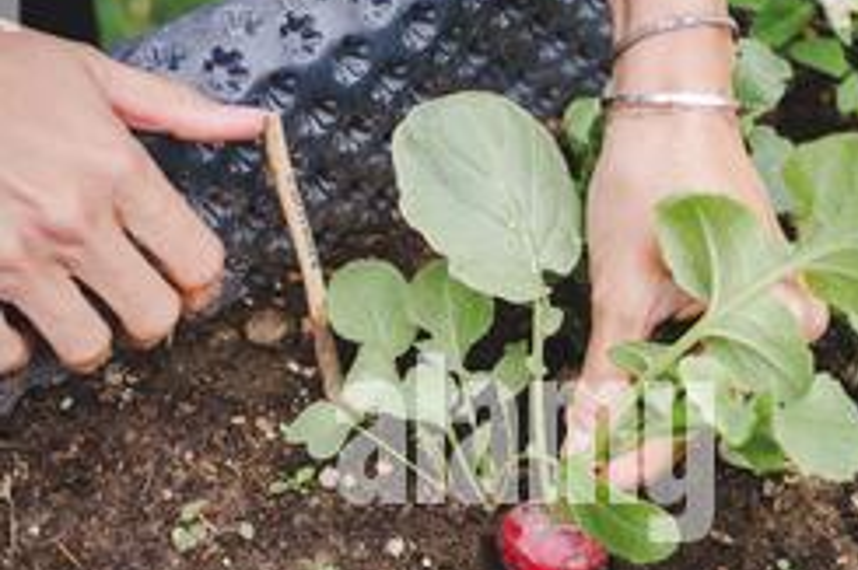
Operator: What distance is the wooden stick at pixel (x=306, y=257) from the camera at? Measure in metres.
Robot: approximately 1.054 metres
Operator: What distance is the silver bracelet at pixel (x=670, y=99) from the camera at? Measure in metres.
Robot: approximately 1.045 metres
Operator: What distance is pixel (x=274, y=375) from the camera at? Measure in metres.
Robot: approximately 1.102 metres
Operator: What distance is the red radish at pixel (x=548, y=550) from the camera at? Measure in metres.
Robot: approximately 1.030 metres
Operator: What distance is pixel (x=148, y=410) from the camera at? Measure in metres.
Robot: approximately 1.082 metres
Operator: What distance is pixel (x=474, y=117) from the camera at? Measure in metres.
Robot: approximately 1.031 metres
